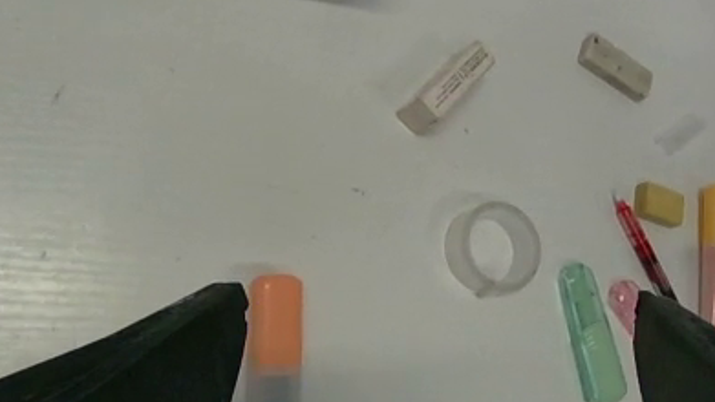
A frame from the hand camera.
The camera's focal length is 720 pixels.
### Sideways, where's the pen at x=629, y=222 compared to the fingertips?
Best guess: 11 cm to the right.

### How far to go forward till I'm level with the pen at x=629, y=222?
Approximately 21 cm.

